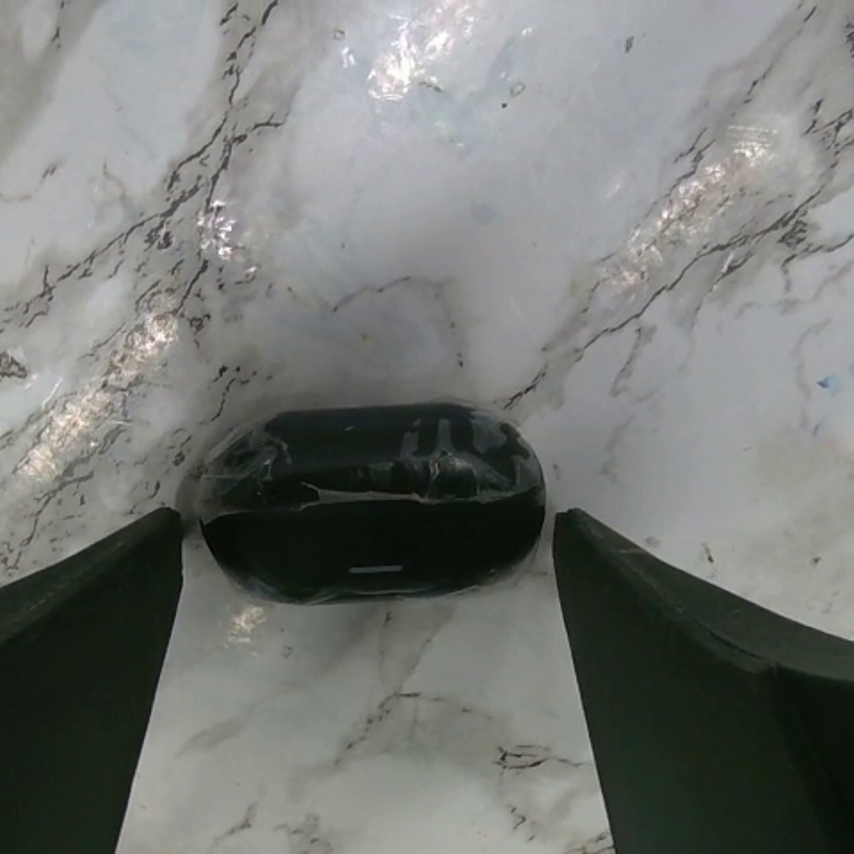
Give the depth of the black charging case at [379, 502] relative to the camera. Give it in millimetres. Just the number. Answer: 126
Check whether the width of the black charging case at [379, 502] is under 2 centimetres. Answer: No
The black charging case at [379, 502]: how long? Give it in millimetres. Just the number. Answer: 66
